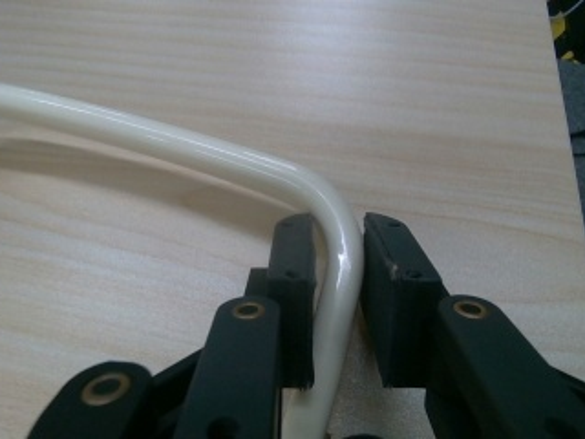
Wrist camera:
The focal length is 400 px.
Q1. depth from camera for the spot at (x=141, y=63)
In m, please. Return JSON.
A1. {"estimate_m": 0.170}

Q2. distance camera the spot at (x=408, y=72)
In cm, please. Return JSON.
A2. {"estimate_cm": 15.8}

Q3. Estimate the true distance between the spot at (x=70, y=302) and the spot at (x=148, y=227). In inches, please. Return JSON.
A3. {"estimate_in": 1.3}

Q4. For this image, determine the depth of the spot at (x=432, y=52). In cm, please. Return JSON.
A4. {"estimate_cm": 16.2}

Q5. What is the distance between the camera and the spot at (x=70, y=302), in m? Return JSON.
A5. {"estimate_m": 0.122}

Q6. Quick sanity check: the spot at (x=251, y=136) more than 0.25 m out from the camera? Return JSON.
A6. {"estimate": false}

